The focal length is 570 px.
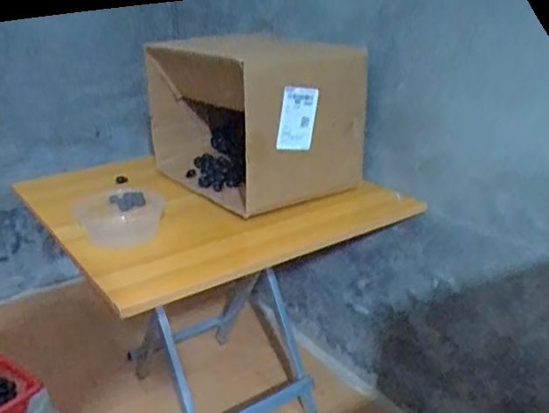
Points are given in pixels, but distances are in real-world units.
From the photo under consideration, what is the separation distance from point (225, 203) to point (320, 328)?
562 mm

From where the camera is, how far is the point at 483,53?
0.924 meters

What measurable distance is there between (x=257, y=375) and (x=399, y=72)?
0.837m

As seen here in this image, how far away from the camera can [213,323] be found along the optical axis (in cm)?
150.9

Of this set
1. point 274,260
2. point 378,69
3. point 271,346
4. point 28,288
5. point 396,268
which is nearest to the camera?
point 274,260

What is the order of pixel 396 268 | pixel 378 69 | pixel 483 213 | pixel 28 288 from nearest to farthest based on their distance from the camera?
pixel 483 213, pixel 378 69, pixel 396 268, pixel 28 288

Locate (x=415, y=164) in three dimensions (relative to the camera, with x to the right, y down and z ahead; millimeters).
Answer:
(271, -81, 1092)

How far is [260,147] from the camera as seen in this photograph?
38.77 inches

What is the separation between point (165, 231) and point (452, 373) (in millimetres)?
636

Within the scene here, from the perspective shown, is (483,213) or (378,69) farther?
(378,69)

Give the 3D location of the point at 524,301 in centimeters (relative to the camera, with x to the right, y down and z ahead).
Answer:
(41.4, 15.7, 94.5)

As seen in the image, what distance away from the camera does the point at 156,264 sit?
2.761 feet

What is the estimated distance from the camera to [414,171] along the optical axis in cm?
109.8

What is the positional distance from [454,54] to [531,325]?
0.473 m

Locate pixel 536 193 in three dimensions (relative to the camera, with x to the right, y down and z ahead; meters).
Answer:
(0.407, -0.020, 0.885)

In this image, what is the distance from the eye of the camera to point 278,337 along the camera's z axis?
4.948ft

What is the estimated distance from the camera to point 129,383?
136.3cm

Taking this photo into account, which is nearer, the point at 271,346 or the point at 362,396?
the point at 362,396

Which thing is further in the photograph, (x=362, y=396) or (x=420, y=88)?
(x=362, y=396)

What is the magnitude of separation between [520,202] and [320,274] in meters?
0.620

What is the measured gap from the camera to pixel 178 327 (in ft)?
4.875

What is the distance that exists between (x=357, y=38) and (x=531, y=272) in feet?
1.788

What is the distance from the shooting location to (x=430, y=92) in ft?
3.330
